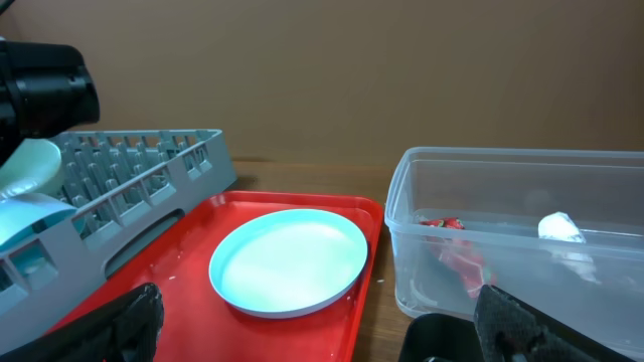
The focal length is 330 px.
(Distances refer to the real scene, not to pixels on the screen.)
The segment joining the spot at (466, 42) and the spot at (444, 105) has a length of 4 inches.
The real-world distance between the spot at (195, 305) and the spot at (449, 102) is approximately 19 inches.
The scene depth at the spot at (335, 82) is 23 inches.
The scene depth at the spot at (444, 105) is 21 inches.
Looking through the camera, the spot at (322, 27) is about 22 inches away.
